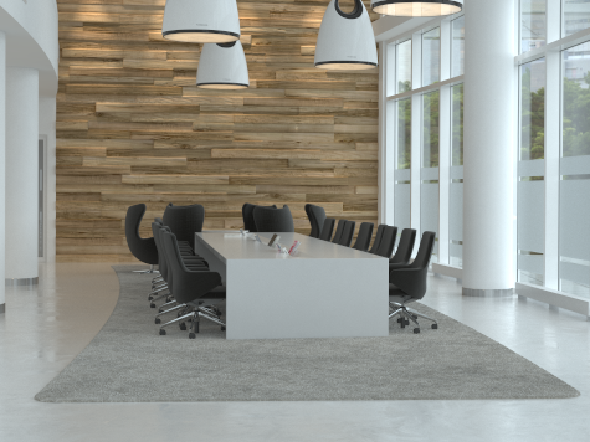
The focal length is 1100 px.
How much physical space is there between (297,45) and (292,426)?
15.6 meters

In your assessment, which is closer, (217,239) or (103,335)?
(103,335)

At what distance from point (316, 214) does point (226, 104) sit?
13.0 feet

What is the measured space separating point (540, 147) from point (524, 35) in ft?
5.53

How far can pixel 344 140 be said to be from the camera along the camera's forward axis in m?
21.5

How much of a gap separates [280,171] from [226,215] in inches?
52.3

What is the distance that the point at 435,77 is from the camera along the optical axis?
18933mm

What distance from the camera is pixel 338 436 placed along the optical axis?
6110 mm

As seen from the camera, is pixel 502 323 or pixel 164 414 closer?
pixel 164 414

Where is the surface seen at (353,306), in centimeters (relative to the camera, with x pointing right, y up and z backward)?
(54, -79, -1017)

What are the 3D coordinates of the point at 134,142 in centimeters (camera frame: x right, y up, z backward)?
(-303, 150, -2109)

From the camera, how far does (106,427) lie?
6.37 metres

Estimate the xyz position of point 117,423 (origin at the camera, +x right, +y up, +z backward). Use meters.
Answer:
(-1.03, -1.18, -6.47)

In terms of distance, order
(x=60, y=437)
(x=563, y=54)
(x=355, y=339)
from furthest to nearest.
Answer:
(x=563, y=54), (x=355, y=339), (x=60, y=437)

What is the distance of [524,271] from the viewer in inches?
582

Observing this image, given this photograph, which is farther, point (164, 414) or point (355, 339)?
point (355, 339)

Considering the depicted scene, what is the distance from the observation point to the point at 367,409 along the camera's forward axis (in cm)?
687

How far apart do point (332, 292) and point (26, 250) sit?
710 centimetres

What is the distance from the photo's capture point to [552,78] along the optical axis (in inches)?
530

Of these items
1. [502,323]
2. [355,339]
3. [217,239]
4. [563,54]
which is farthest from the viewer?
[217,239]

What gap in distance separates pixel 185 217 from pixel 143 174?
4.45 m

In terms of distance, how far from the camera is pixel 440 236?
18213mm

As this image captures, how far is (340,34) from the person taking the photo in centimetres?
1478
